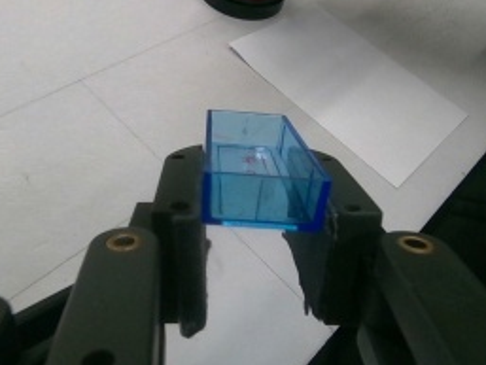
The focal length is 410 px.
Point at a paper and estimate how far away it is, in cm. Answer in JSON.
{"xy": [367, 101], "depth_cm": 28.4}
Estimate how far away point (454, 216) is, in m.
0.269
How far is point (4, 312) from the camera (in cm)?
6.2
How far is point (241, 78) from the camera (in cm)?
27.1
